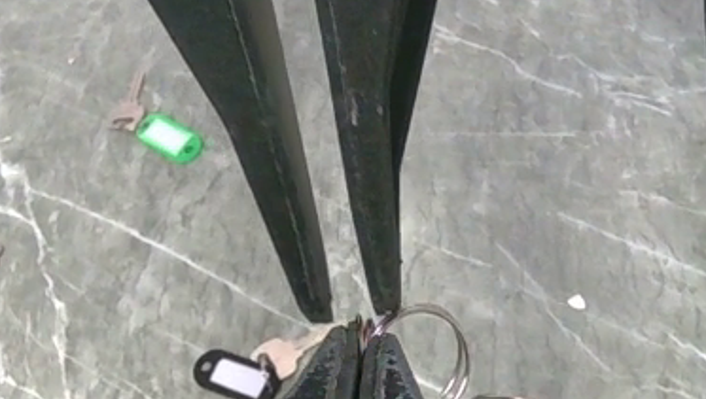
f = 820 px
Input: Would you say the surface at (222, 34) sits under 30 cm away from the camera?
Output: yep
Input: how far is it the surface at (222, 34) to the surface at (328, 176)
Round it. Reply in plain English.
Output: Around 37 cm, point to point.
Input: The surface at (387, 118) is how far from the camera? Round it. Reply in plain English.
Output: I'd estimate 14 cm.
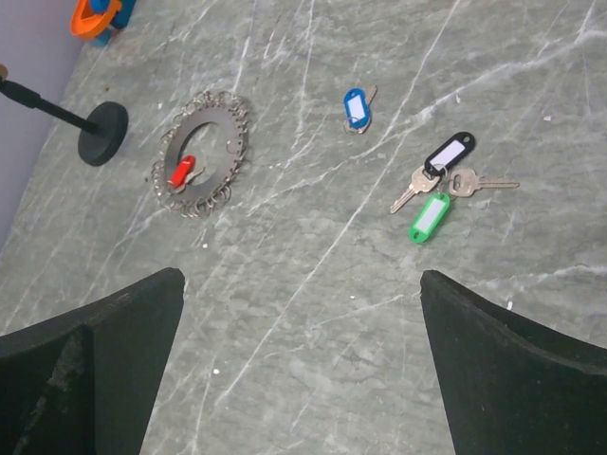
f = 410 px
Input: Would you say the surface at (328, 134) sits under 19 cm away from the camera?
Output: nope
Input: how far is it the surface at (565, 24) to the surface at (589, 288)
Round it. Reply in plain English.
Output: Around 22 cm, point to point.
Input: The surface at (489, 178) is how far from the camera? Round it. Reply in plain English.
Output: I'd estimate 33 cm.
